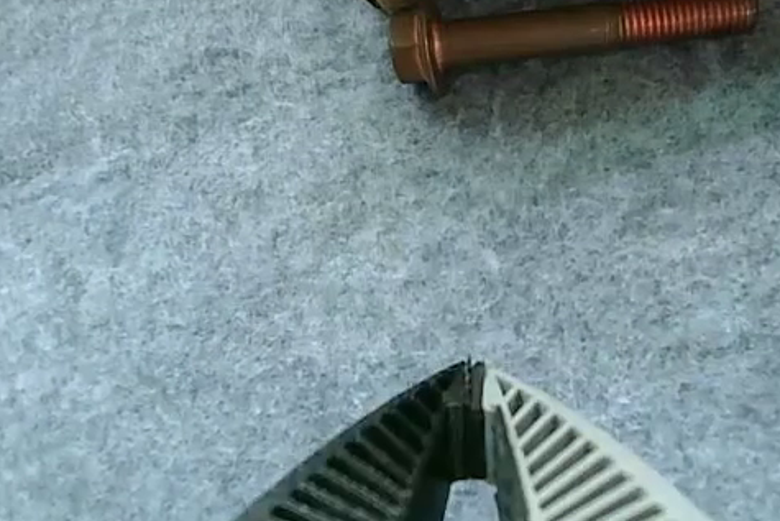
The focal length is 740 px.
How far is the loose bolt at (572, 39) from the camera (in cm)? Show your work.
Real span ≈ 6.8 cm
Endpoints: (391, 52), (752, 27)
Apparent span = √((752 − 391)² + (52 − 27)²) = 362 px
Depth = focal length × real span ÷ apparent span = 740 × 6.8 ÷ 362 = 13.9 cm
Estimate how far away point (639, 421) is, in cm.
13.3
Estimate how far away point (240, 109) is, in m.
0.159
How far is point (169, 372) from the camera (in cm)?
15.0
